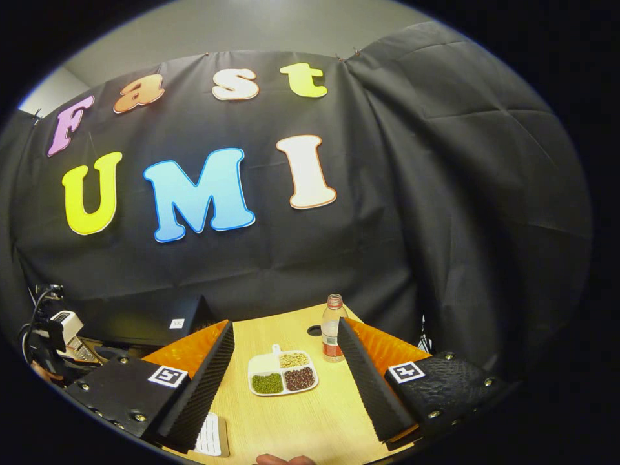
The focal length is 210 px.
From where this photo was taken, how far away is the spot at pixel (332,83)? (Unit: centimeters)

75.8cm

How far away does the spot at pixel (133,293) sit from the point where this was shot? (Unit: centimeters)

46.2cm

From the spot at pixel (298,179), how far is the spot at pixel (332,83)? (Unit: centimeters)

65.2cm

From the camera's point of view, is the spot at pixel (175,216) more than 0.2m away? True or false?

True

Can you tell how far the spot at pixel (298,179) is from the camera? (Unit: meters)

0.667m

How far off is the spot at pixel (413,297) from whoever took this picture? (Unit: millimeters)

742mm

